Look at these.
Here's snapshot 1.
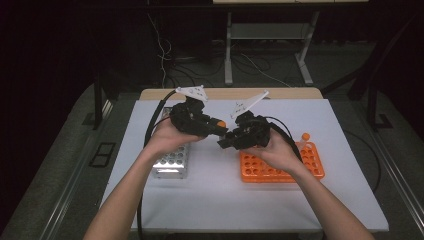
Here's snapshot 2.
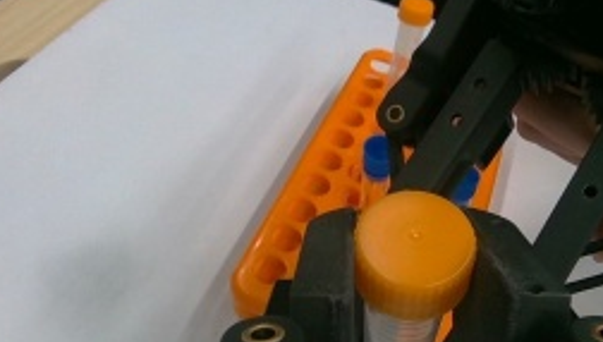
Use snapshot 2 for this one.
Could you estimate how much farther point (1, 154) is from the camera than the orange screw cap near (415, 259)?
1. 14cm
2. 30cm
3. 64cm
2

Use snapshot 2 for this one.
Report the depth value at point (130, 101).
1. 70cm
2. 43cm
2

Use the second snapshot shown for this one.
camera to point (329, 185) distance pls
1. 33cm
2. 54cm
1

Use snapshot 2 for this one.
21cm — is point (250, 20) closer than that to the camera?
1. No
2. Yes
1

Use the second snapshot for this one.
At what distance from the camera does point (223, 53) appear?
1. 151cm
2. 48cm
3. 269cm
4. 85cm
2

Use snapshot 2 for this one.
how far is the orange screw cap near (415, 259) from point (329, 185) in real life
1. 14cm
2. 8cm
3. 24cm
3

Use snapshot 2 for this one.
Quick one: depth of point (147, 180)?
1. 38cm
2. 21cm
1

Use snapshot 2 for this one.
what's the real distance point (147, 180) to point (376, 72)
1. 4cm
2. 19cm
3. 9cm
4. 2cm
2

